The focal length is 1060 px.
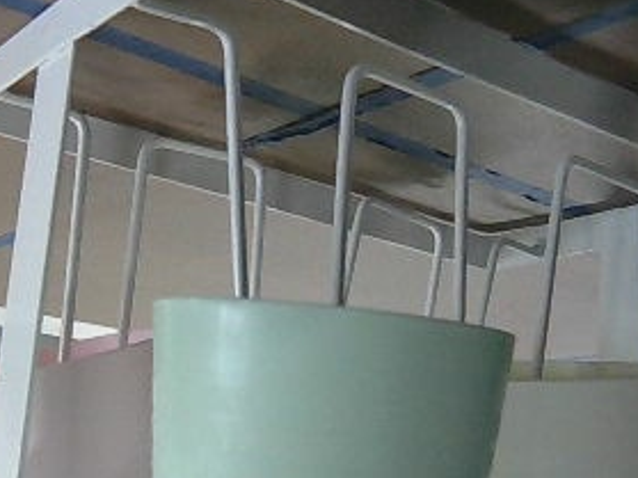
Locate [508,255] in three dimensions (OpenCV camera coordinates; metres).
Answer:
(0.076, 0.007, 0.431)

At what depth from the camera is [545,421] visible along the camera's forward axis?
0.786ft

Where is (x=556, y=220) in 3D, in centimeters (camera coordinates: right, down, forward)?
(6.9, -0.5, 31.3)

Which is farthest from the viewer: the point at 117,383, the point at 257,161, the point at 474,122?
the point at 257,161

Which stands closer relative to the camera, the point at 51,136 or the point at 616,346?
the point at 51,136

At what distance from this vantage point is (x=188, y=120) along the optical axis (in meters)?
0.34

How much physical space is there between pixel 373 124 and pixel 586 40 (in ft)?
0.27

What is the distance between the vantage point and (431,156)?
1.173ft

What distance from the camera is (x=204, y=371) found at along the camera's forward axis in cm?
19.4

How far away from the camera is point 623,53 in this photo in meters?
0.27

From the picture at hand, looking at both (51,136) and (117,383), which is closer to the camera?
(51,136)

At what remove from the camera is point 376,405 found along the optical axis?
0.613 ft

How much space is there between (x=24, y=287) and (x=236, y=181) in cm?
5.6

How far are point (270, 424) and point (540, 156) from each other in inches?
7.59

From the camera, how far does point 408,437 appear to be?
0.19 metres

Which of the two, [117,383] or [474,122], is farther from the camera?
[474,122]

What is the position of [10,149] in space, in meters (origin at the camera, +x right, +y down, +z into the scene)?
(-0.109, -0.032, 0.372)

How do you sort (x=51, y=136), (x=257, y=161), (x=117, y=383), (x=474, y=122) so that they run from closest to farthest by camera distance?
(x=51, y=136) < (x=117, y=383) < (x=474, y=122) < (x=257, y=161)

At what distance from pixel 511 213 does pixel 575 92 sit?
137mm

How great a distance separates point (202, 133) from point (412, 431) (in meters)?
0.18

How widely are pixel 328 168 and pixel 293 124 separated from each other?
1.75 inches

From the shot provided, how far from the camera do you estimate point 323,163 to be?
0.37 meters

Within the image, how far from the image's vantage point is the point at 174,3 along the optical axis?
10.28 inches
